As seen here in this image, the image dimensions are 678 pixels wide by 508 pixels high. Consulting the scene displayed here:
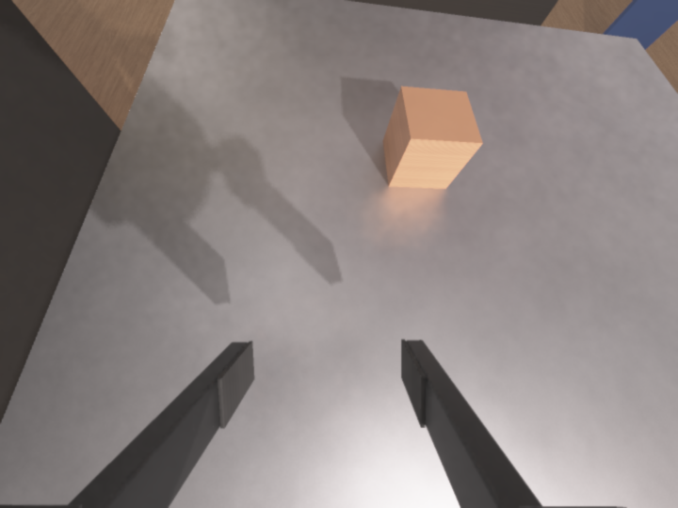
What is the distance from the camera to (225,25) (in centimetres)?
29.2

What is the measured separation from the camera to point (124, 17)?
165.5 centimetres

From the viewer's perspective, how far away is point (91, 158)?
1.553 feet

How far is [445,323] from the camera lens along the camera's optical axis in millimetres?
189

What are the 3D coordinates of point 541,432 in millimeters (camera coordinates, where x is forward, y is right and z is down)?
(169, 135, 119)

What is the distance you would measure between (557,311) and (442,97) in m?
0.195

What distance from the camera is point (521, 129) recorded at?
280 mm

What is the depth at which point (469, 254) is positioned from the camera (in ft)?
0.701

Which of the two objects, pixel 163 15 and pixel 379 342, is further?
pixel 163 15

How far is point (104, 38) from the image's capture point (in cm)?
156.2

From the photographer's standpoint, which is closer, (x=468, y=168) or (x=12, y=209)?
(x=468, y=168)

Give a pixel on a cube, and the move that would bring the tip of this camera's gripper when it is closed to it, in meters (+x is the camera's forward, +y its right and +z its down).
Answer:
(429, 137), offset (0.051, 0.072, -0.139)

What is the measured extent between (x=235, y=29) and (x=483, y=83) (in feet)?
0.978

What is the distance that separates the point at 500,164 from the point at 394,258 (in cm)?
16.1

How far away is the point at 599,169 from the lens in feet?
0.883

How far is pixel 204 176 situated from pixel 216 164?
0.050 ft

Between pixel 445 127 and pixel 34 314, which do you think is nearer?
pixel 445 127

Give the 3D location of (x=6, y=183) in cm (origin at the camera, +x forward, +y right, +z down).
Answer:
(34.3, -45.1, -9.5)
